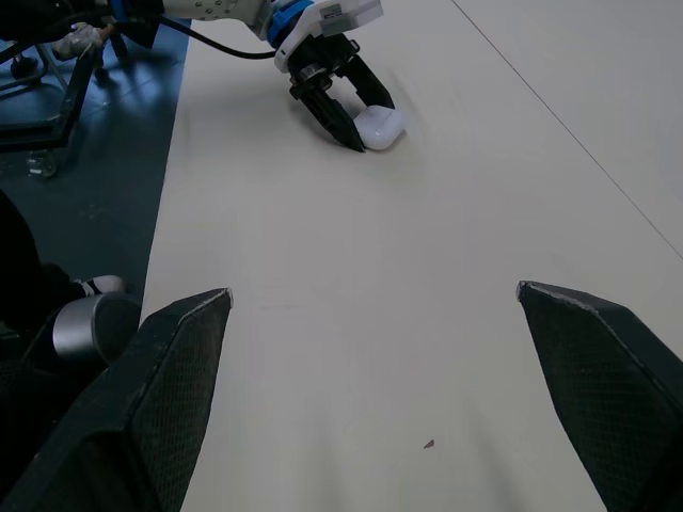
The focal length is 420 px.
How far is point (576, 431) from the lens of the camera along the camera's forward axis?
0.080 meters

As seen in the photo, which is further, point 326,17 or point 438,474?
point 326,17

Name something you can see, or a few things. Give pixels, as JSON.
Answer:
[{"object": "floor", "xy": [117, 139]}]

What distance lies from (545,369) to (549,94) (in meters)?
0.447

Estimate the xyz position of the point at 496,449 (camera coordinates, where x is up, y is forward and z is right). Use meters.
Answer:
(-0.103, 0.222, 0.082)

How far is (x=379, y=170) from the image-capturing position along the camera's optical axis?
375 millimetres

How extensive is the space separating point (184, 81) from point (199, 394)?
0.501m

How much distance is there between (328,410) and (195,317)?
0.178 metres

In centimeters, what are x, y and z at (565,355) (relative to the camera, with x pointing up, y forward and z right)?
(-2.0, 8.4, 4.5)

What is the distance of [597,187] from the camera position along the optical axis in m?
0.362

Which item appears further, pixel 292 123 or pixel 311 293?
pixel 292 123

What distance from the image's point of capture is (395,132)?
38.8 centimetres

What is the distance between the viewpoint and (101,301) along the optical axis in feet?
1.233

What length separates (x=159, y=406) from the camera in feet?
0.208

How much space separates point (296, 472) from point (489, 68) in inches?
18.25

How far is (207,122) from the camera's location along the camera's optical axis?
1.412 ft

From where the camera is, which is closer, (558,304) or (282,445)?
(558,304)

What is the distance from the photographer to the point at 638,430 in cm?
6.3
